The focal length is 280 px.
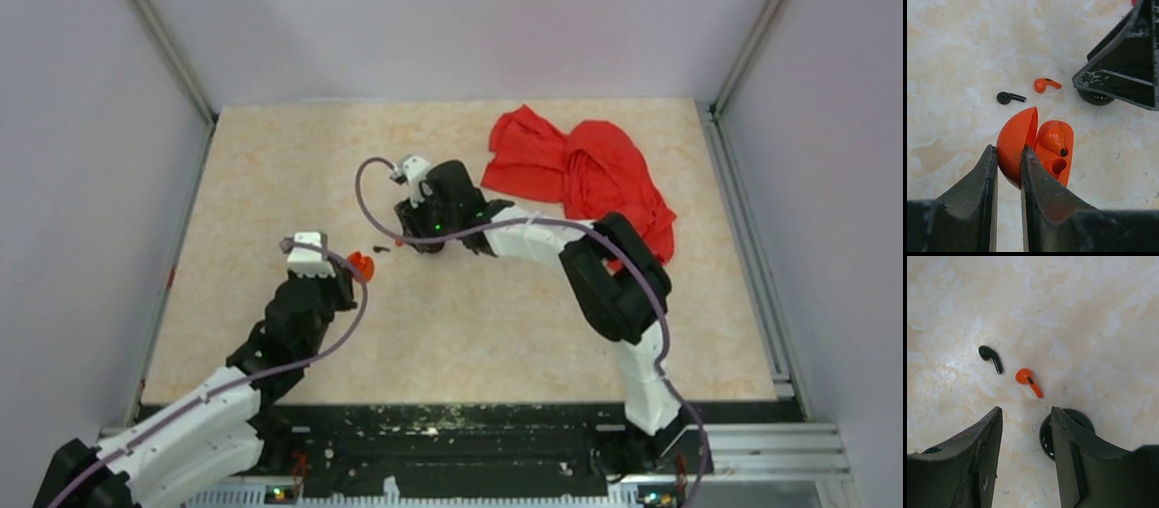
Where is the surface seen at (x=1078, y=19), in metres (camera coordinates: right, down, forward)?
(0.061, -0.144, 0.381)

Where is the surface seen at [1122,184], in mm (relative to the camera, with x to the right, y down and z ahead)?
(90, 60, 296)

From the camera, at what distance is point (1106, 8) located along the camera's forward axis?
1.317 ft

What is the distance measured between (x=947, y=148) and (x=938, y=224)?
0.241m

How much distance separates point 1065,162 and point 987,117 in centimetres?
15.5

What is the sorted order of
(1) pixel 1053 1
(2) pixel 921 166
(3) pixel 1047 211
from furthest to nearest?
1. (1) pixel 1053 1
2. (2) pixel 921 166
3. (3) pixel 1047 211

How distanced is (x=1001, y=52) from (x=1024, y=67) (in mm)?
34

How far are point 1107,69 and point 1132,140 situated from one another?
0.114 meters

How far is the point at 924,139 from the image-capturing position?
10.52 inches

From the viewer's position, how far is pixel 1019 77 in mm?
321

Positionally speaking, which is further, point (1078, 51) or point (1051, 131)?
point (1078, 51)

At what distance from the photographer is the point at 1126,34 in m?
0.204

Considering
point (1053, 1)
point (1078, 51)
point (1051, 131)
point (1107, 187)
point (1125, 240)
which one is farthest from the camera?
point (1053, 1)

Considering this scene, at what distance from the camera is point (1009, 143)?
0.142m

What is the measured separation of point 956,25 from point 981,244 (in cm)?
31.7

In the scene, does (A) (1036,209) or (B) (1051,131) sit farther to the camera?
(B) (1051,131)

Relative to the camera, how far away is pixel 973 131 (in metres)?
0.282

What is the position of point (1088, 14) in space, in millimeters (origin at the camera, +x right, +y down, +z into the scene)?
(76, -153, 388)

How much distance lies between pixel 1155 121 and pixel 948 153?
236 millimetres

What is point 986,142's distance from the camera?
0.920 ft

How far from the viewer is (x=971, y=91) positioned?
0.300 m

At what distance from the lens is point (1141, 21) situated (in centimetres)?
19.1

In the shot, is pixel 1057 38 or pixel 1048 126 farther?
pixel 1057 38
